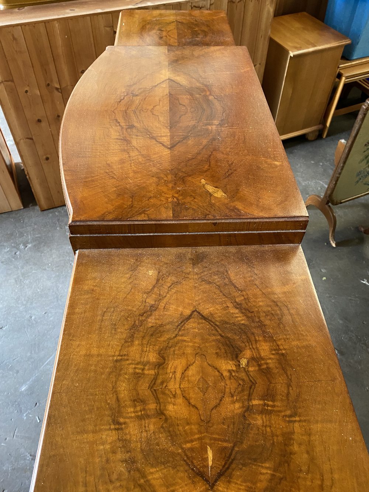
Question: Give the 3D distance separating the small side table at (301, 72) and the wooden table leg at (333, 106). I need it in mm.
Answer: roughly 298 millimetres

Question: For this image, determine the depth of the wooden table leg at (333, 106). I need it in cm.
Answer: roughly 271.2 centimetres

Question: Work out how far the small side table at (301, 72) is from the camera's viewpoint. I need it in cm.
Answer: roughly 250.4 centimetres

